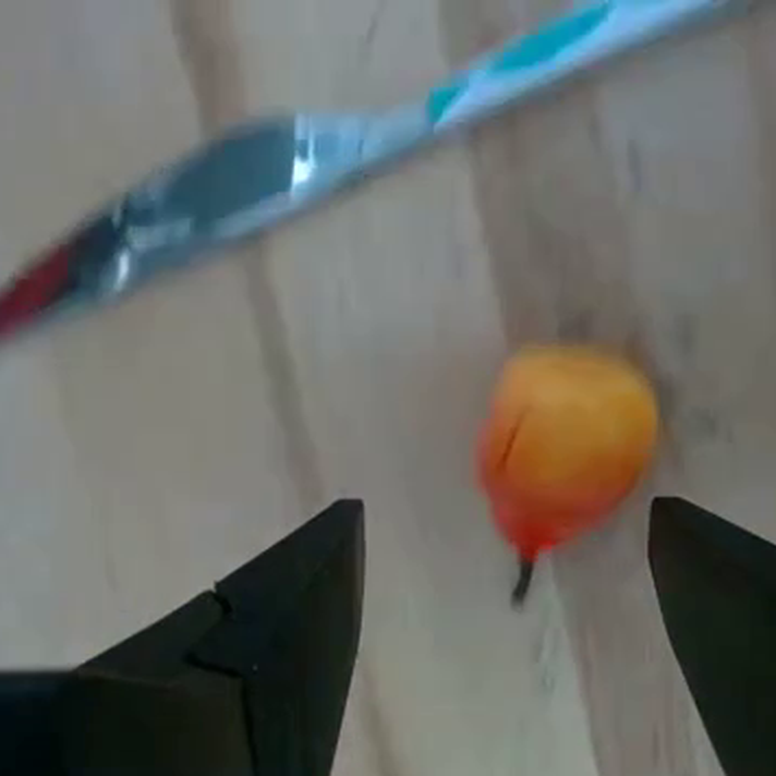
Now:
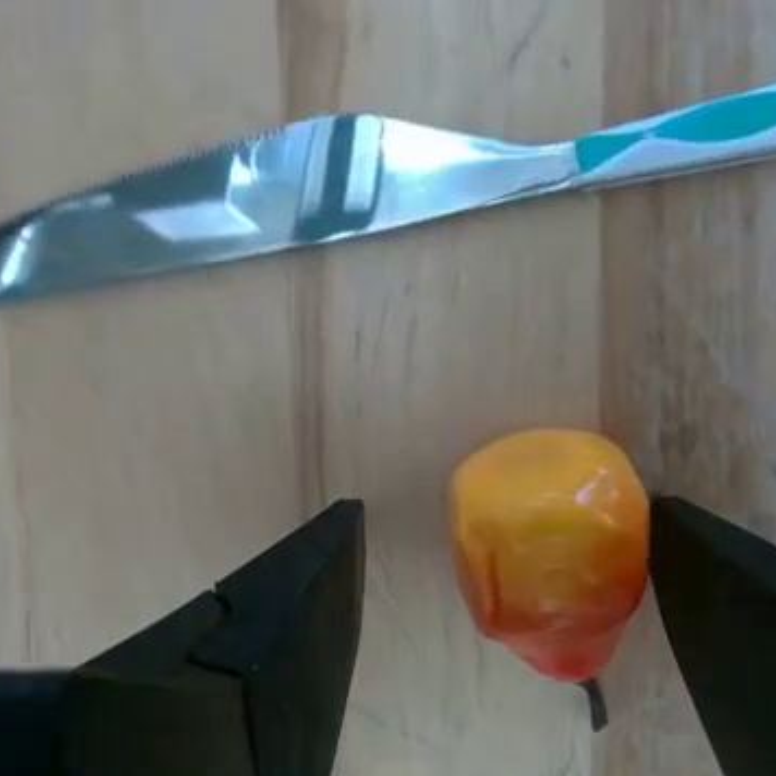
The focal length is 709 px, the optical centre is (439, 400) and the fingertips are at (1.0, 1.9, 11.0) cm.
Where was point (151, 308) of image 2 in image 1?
[152, 307]
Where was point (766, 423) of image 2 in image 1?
[648, 300]
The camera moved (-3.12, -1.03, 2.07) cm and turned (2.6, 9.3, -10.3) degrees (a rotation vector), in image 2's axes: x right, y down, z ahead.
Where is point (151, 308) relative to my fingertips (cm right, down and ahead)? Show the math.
In image 1: (152, 307)
Lens distortion: small
With the camera's turn undone = (152, 307) rotated by (-2.6, -9.3, 10.3) degrees = (31, 269)
Parallax in x = 31 − 151 = -120 px
Pixels from centre = 31 − 439 = -408 px
Depth = (focal length × move right − pixels from centre × move ahead) / parallax = (709 × (-3.12) − (-408) × 2.07) / (-120) = (-2212.08 − (-844.56)) / (-120) = -1367.52 / (-120) = 11.4 cm
Right of the camera = (x − centre x) × depth / focal length = (151 − 439) × 11.4 / 709 = -4.6 cm
Down from the camera = (y − centre y) × depth / focal length = (308 − 400) × 11.4 / 709 = -1.5 cm
From the fingertips = (right, down, depth) − fingertips = (-4.6, -1.5, 11.4) − (1.0, 1.9, 11.0) = (-5.6, -3.4, 0.4) cm
Would closing now pinch that exact spot? no
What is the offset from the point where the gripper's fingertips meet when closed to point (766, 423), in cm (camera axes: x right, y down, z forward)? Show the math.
In image 1: (648, 300)
Lens distortion: small
With the camera's turn undone = (648, 300) rotated by (-2.6, -9.3, 10.3) degrees = (539, 363)
Parallax in x = 539 − 766 = -227 px
Pixels from centre = 539 − 439 = 100 px
Depth = (focal length × move right − pixels from centre × move ahead) / parallax = (709 × (-3.12) − 100 × 2.07) / (-227) = (-2212.08 − 207) / (-227) = -2419.08 / (-227) = 10.7 cm
Right of the camera = (x − centre x) × depth / focal length = (766 − 439) × 10.7 / 709 = 4.9 cm
Down from the camera = (y − centre y) × depth / focal length = (423 − 400) × 10.7 / 709 = 0.3 cm
From the fingertips = (right, down, depth) − fingertips = (4.9, 0.3, 10.7) − (1.0, 1.9, 11.0) = (3.9, -1.6, -0.3) cm
Would closing now pinch that exact spot? maybe
